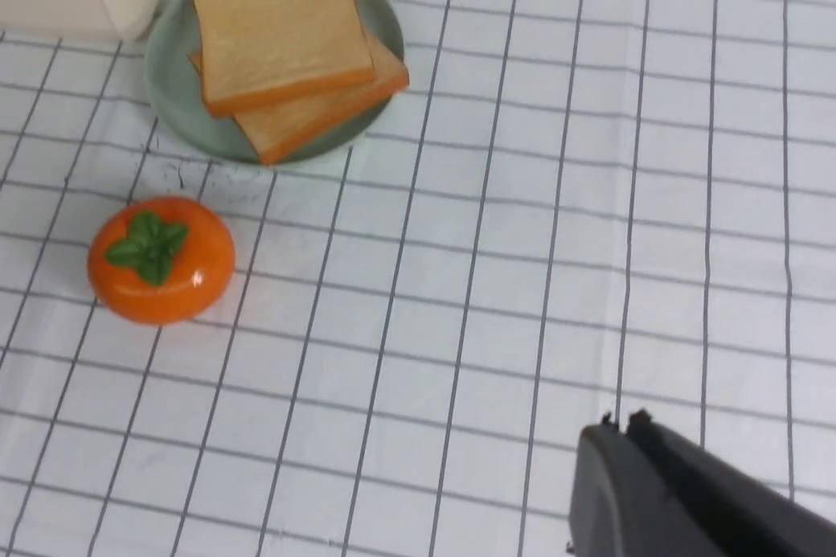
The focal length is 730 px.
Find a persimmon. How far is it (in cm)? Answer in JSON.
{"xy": [160, 259], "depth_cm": 42.8}
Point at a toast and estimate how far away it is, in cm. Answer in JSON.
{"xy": [280, 49], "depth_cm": 48.8}
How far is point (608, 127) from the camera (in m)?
0.499
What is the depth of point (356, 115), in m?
0.497
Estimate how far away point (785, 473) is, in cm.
40.8
